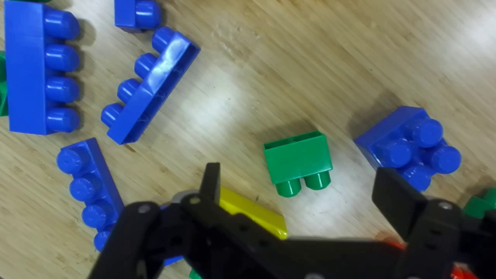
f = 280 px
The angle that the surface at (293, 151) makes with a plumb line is 79°.
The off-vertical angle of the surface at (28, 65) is 89°.
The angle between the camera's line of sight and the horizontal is 78°.
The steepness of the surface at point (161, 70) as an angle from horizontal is 3°.
